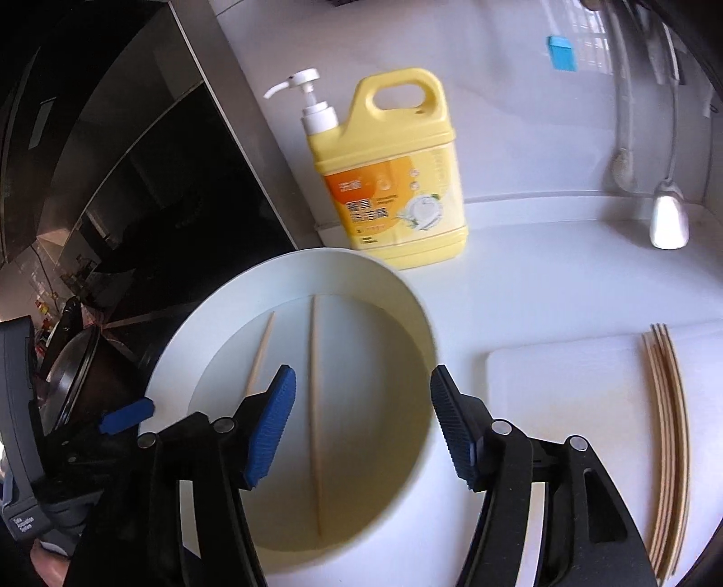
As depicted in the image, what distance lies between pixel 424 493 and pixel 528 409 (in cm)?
9.9

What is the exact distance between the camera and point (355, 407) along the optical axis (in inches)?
8.28

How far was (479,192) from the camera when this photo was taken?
12.55 inches

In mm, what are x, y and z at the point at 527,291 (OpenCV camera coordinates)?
(170, -18, 253)

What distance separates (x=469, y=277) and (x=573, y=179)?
0.219 metres

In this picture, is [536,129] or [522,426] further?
[536,129]

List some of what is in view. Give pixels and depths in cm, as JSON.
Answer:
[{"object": "yellow detergent jug", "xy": [393, 181], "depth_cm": 24.0}, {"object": "white cutting board", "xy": [565, 384], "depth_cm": 17.1}, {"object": "counter", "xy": [542, 280], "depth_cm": 25.4}]

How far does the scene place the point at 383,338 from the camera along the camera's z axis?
245 millimetres

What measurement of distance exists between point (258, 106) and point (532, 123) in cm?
33.2

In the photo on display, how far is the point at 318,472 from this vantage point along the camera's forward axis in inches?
7.11

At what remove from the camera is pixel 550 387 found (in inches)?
6.90

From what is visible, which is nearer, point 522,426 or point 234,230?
point 522,426

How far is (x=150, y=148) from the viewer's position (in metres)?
0.219

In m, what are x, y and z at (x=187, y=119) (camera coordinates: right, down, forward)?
(-0.186, -0.199, 0.199)

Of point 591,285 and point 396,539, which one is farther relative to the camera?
point 591,285

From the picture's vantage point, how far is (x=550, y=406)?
16.6 cm

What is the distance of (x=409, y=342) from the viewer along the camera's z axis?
233 mm

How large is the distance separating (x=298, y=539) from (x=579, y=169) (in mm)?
499
